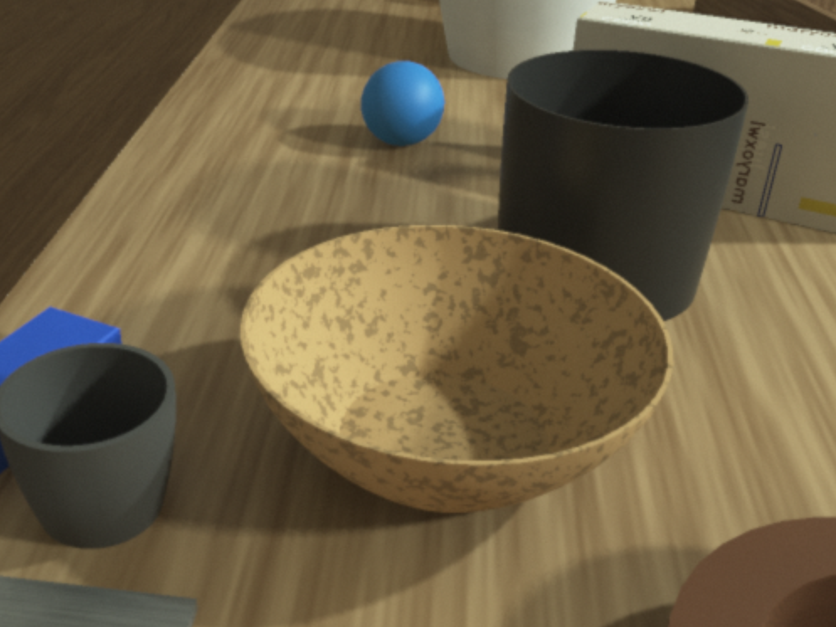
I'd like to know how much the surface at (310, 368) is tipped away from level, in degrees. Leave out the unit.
51
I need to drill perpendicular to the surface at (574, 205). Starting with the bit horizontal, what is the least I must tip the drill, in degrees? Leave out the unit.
2
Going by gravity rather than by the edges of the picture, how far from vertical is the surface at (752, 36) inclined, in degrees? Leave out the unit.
88
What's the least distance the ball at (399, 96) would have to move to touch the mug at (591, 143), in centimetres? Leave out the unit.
9.1
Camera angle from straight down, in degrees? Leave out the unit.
57
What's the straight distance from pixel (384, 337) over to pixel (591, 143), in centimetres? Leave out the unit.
9.5
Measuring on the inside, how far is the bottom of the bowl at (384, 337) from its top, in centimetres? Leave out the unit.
4.2
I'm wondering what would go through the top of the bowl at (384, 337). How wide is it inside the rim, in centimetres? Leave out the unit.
12.1
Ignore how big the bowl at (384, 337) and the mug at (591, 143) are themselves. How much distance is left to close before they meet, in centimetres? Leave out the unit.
2.3
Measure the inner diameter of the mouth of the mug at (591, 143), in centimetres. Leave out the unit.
8.3
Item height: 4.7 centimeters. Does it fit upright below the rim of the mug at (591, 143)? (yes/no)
yes
